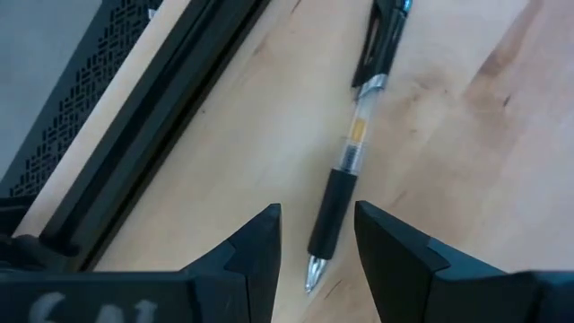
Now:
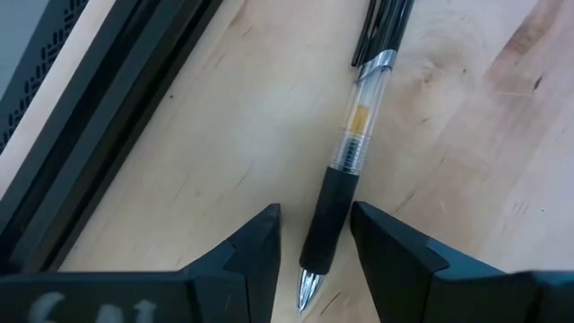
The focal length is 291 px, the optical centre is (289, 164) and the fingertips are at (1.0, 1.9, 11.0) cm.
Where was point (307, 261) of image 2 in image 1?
[313, 249]
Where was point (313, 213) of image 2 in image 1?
[319, 208]
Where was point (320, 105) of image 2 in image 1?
[326, 118]
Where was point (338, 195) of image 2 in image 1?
[340, 192]
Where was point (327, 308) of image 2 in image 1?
[331, 292]
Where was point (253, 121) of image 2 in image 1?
[269, 133]
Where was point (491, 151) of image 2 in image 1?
[470, 158]
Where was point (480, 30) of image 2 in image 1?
[457, 58]
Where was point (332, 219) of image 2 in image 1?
[335, 213]
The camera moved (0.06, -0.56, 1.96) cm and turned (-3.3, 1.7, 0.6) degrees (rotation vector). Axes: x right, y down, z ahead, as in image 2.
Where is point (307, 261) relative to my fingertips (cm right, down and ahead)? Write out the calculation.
Match in image 1: (313, 249)
Lens distortion: small
With the camera's turn undone = (313, 249) rotated by (3.3, -1.7, -0.6) degrees = (305, 231)
Parallax in y = 231 − 261 = -30 px
Pixels from centre = 231 − 164 = 67 px
Depth = (focal length × move down − pixels from centre × move ahead) ÷ parallax = (291 × (-0.56) − 67 × 1.96) ÷ (-30) = (-162.96 − 131.32) ÷ (-30) = -294.28 ÷ (-30) = 9.8 cm
Right of the camera = (x − centre x) × depth ÷ focal length = (307 − 289) × 9.8 ÷ 291 = 0.6 cm
Down from the camera = (y − centre y) × depth ÷ focal length = (261 − 164) × 9.8 ÷ 291 = 3.3 cm
From the fingertips = (right, down, depth) − fingertips = (0.6, 3.3, 9.8) − (1.0, 1.9, 11.0) = (-0.4, 1.4, -1.2) cm
If I closed now, would that point be between the fingertips? yes
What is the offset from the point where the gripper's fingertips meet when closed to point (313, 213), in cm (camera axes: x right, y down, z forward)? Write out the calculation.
Match in image 1: (319, 208)
Lens distortion: small, but the point shifts too little to triangulate reliably
Depth by eye ≈ 10.1 cm
Right of the camera = (x − centre x) × depth ÷ focal length = (313 − 289) × 10.1 ÷ 291 = 0.8 cm
Down from the camera = (y − centre y) × depth ÷ focal length = (213 − 164) × 10.1 ÷ 291 = 1.7 cm
From the fingertips = (right, down, depth) − fingertips = (0.8, 1.7, 10.1) − (1.0, 1.9, 11.0) = (-0.2, -0.2, -0.9) cm
If I closed now, would that point be between the fingertips? yes
